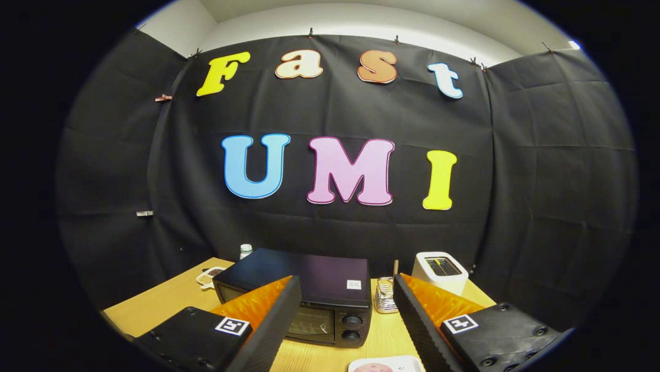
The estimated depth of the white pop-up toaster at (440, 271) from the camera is 17.5 in.
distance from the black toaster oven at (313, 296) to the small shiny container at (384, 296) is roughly 11.8 in
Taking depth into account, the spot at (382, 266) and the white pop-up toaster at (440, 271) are 16.7 in apart.
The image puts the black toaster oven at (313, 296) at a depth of 12.3 in.
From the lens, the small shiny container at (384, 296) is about 19.5 in away.
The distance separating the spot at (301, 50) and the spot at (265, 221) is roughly 40.5 in.
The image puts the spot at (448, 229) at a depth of 33.0 in.
